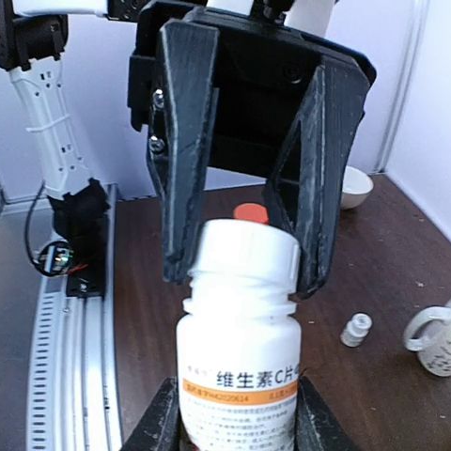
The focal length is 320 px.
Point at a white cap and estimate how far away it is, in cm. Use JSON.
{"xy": [236, 248], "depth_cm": 7.0}
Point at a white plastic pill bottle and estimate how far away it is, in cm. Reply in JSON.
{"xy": [238, 334], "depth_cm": 6.5}
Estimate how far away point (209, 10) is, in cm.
10.9
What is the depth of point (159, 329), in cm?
43.2
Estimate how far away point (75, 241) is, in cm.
46.8
